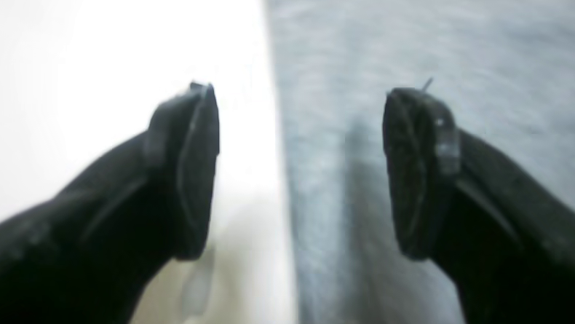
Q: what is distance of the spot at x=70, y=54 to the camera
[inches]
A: 6.5 in.
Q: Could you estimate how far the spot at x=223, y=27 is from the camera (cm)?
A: 17.2 cm.
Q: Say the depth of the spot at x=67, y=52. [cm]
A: 16.5 cm.
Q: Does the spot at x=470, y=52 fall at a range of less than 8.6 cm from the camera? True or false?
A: False.
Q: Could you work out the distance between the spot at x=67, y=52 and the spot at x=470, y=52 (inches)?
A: 6.7 in.
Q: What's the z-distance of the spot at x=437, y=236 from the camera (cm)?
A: 8.3 cm.
